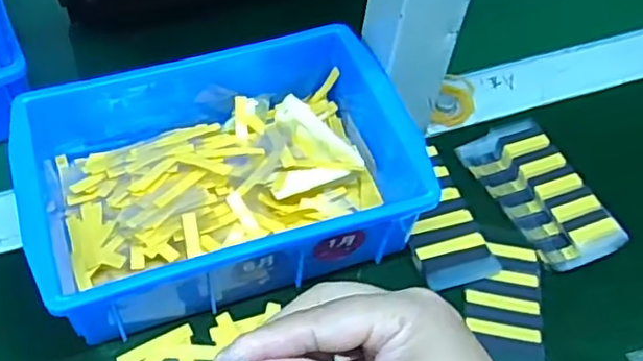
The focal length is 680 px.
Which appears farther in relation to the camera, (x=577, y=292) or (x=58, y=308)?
(x=577, y=292)

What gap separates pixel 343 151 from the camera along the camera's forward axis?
39.8cm

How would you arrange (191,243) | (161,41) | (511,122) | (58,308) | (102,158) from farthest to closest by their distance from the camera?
(161,41) > (511,122) > (102,158) > (191,243) > (58,308)

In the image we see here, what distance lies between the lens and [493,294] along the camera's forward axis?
39.0 centimetres

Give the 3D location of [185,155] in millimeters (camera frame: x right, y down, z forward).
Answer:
(-79, -14, 392)

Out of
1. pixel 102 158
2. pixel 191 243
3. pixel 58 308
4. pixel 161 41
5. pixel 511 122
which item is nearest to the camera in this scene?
pixel 58 308

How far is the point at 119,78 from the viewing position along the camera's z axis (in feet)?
1.306

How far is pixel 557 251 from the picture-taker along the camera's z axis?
40.1 centimetres

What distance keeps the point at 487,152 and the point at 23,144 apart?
0.900ft

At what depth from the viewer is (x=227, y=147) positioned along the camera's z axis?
15.86 inches

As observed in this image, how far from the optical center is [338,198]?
402 millimetres

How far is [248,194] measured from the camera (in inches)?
14.98

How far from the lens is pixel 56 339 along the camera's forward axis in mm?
349

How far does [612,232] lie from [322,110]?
186 millimetres

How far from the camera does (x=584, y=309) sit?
15.24 inches

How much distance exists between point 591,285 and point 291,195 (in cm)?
17.8

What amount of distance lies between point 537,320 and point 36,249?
0.261 metres

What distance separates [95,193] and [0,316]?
0.080 m

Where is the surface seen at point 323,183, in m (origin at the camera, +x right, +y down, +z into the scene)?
(0.001, 0.001, 0.389)

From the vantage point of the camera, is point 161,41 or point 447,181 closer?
point 447,181

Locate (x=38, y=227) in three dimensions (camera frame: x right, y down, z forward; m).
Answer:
(-0.133, 0.022, 0.317)

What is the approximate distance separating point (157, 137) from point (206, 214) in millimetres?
73

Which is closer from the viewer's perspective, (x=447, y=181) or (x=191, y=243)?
(x=191, y=243)
